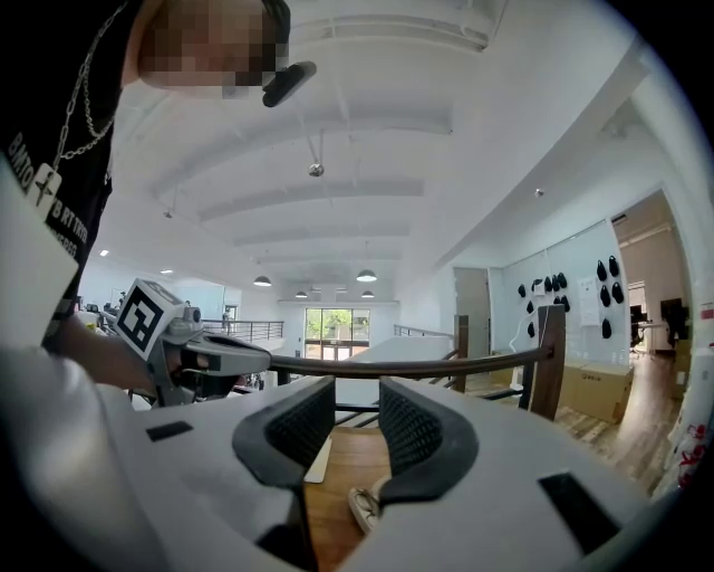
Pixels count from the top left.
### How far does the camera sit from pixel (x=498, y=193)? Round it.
~104 cm.

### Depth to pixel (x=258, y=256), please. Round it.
~514 cm.

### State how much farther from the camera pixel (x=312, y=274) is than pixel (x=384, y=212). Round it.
~233 cm.

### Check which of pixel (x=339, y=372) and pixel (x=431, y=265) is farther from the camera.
Pixel (x=431, y=265).

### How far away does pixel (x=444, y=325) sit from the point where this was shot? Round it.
~304 cm.

